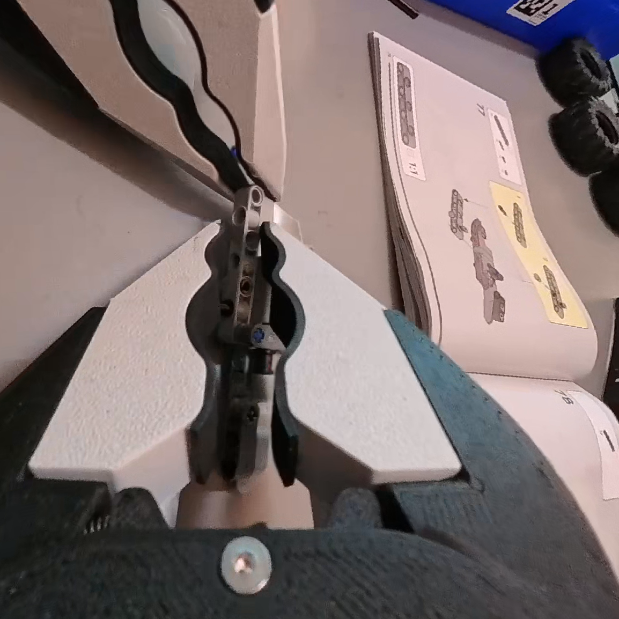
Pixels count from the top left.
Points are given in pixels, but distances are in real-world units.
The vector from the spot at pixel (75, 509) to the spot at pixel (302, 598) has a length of 0.032 metres.
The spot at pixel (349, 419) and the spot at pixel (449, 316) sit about 0.140 metres from each other.
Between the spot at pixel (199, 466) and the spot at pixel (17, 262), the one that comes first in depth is the spot at pixel (199, 466).
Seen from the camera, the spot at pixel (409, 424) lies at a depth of 0.076 metres.
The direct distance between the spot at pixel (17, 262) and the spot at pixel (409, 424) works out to 0.119 metres.
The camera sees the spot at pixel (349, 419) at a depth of 0.075 metres.
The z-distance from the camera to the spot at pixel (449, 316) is 0.204 metres.
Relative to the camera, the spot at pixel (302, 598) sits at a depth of 0.051 metres.
